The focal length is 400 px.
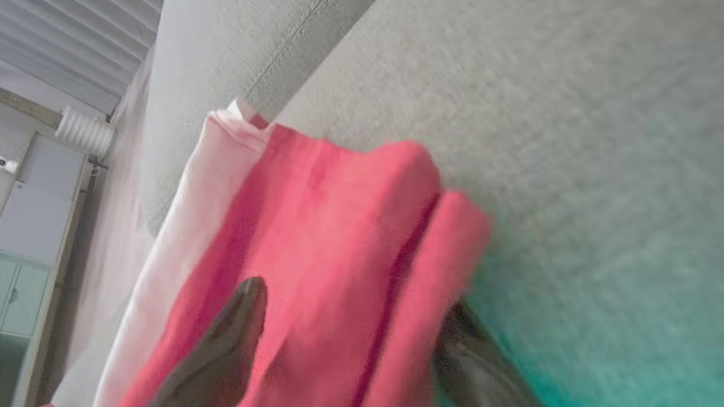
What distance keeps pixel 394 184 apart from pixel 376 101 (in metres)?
0.069

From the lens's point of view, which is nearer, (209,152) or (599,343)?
(599,343)

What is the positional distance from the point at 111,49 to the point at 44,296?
7.411 feet

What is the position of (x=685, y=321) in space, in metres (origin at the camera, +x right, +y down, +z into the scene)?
(0.055, 0.020, 0.067)

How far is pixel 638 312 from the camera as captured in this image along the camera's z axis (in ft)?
0.234

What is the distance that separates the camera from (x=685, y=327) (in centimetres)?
6.6

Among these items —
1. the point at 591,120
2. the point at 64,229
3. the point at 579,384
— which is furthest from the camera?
the point at 64,229

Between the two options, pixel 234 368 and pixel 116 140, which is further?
pixel 116 140

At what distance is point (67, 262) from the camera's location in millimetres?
2408

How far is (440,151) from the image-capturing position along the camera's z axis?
0.123 metres

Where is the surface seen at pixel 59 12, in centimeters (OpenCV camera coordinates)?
(-231.2, -146.8, 303.0)

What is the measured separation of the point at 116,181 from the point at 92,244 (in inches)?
16.61

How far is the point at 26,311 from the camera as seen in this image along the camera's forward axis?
181.9cm

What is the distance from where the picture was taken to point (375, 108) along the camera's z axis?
16.0 centimetres

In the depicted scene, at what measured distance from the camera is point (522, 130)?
0.106 metres

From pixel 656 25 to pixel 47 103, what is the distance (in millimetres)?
4101

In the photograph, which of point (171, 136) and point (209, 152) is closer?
point (209, 152)

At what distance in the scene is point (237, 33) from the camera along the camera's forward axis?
420mm

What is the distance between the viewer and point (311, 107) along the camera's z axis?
20.4 centimetres

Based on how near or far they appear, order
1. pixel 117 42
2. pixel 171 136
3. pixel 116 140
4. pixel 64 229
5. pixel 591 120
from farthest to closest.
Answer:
pixel 117 42 → pixel 116 140 → pixel 64 229 → pixel 171 136 → pixel 591 120

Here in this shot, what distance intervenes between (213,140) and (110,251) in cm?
217.5

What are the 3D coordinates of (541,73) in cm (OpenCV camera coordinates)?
(4.7, -3.3, 11.0)

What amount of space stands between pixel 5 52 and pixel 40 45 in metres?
0.290
